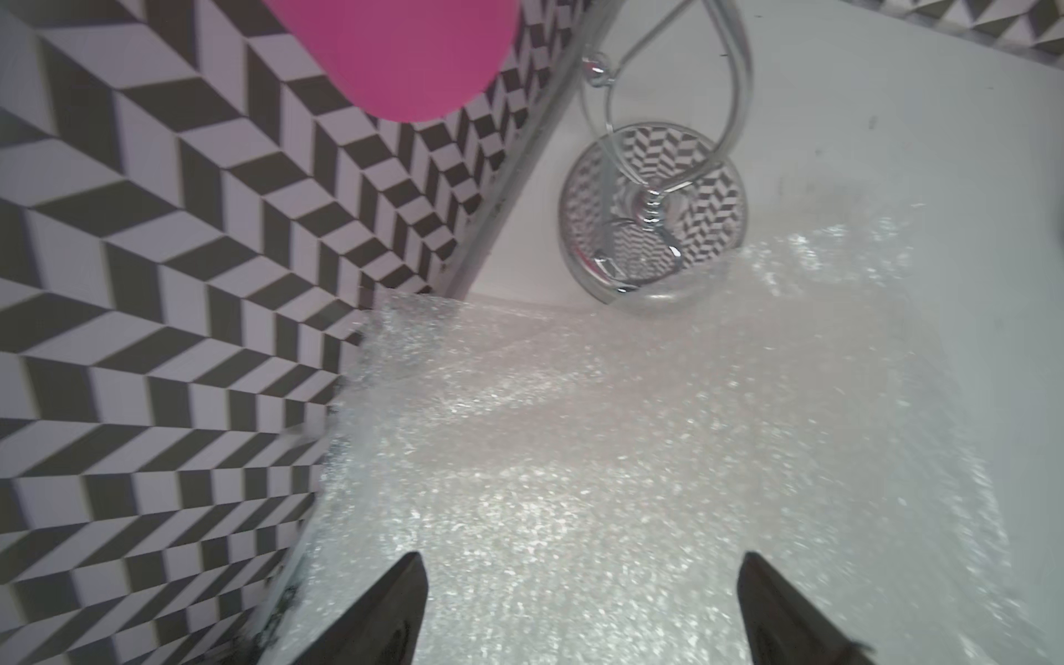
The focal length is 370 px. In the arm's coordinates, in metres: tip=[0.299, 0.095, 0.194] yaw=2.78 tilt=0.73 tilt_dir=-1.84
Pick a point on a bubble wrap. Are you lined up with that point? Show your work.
Bubble wrap: pixel (582, 455)
Spot straight below the gripper: (565, 483)
Gap right in the image ≈ 0.013 m
Gap up in the image ≈ 0.018 m
Image right, in the arm's axes = (cos(yaw), sin(yaw)) = (cos(2.78), sin(2.78)) = (-0.935, 0.354)
Image up, in the arm's axes = (-sin(yaw), cos(yaw)) = (-0.354, -0.935)
Move = gap right × image right + gap up × image up = 0.013 × (-0.935, 0.354) + 0.018 × (-0.354, -0.935) = (-0.019, -0.012) m
Goal = tip + move = (0.299, 0.095) + (-0.019, -0.012) = (0.280, 0.083) m
Distance to move = √((-0.019)² + (-0.012)²) = 0.022 m
Lined up (within 0.02 m)? 0.022 ≥ 0.02, so no
